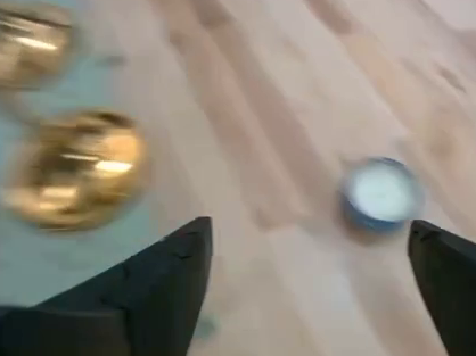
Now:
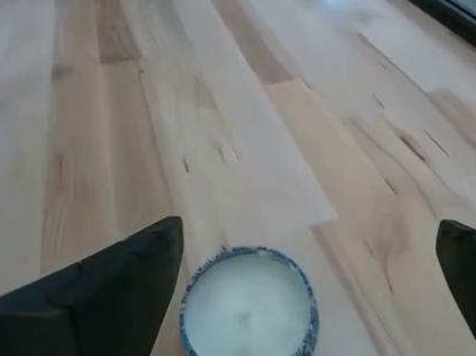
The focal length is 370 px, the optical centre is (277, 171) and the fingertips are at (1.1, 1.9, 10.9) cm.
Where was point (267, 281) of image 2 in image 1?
[390, 175]
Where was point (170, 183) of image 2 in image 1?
[293, 117]
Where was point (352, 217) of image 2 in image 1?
[418, 132]
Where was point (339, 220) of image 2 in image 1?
[411, 134]
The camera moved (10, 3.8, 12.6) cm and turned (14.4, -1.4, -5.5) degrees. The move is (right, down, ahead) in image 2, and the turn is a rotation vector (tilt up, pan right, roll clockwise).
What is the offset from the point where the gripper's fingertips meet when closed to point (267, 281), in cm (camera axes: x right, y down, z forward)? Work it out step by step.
In image 1: (390, 175)
Lens distortion: small
With the camera's turn undone = (390, 175) rotated by (-14.4, 1.4, 5.5) degrees = (399, 283)
Parallax in x = 399 − 267 = 132 px
Pixels from centre = 399 − 277 = 122 px
Depth = (focal length × move right − pixels from centre × move ahead) ÷ parallax = (370 × 10 − 122 × 12.6) ÷ 132 = (3700 − 1537.2) ÷ 132 = 2162.8 ÷ 132 = 16.4 cm
Right of the camera = (x − centre x) × depth ÷ focal length = (267 − 277) × 16.4 ÷ 370 = -0.4 cm
Down from the camera = (y − centre y) × depth ÷ focal length = (281 − 171) × 16.4 ÷ 370 = 4.9 cm
From the fingertips = (right, down, depth) − fingertips = (-0.4, 4.9, 16.4) − (1.1, 1.9, 10.9) = (-1.5, 3.0, 5.5) cm
Would closing now pinch that exact spot? no
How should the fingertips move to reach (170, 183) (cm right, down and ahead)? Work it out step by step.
In image 1: (293, 117)
Lens distortion: small
With the camera's turn undone = (293, 117) rotated by (-14.4, 1.4, 5.5) degrees = (303, 213)
Parallax in x = 303 − 170 = 133 px
Pixels from centre = 303 − 277 = 26 px
Depth = (focal length × move right − pixels from centre × move ahead) ÷ parallax = (370 × 10 − 26 × 12.6) ÷ 133 = (3700 − 327.6) ÷ 133 = 3372.4 ÷ 133 = 25.4 cm
Right of the camera = (x − centre x) × depth ÷ focal length = (170 − 277) × 25.4 ÷ 370 = -7.3 cm
Down from the camera = (y − centre y) × depth ÷ focal length = (183 − 171) × 25.4 ÷ 370 = 0.8 cm
From the fingertips = (right, down, depth) − fingertips = (-7.3, 0.8, 25.4) − (1.1, 1.9, 10.9) = (-8.4, -1.1, 14.5) cm
Would closing now pinch that exact spot? no
